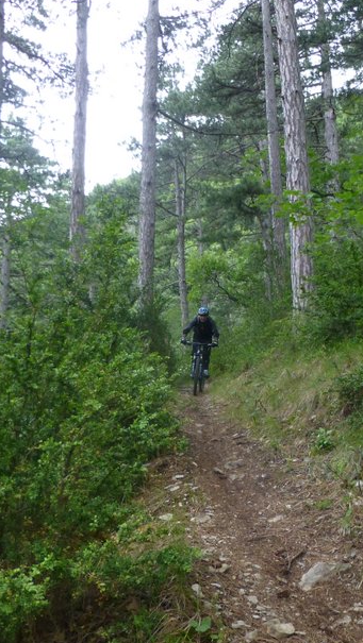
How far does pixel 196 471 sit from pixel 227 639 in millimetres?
2621

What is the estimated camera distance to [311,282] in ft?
23.4

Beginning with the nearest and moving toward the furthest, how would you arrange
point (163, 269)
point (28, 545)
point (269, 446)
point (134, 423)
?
point (28, 545)
point (134, 423)
point (269, 446)
point (163, 269)

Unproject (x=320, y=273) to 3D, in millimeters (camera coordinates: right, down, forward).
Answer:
(1939, -666, 6684)

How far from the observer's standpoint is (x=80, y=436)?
268 cm

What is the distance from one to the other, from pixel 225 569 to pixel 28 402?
1.63 m

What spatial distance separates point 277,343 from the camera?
809 centimetres

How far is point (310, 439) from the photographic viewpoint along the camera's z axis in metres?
4.84

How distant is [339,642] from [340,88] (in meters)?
17.6

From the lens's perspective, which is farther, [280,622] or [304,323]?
[304,323]

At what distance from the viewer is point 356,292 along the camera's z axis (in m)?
5.84

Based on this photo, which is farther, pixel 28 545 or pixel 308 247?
pixel 308 247

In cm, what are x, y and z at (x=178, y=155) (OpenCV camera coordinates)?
(-13, -773, 2255)

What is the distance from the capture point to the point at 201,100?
16.3m

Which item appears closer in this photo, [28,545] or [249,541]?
[28,545]

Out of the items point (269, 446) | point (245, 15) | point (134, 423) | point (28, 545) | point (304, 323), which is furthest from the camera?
point (245, 15)

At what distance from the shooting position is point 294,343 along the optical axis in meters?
7.11

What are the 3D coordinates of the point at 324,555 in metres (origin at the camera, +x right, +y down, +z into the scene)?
(0.93, 1.53, 3.18)

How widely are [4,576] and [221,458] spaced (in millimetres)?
3547

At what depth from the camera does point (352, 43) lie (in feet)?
50.9

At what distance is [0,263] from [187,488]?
21.5 metres

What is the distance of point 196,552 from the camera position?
2775mm

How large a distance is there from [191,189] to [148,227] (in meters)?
14.7
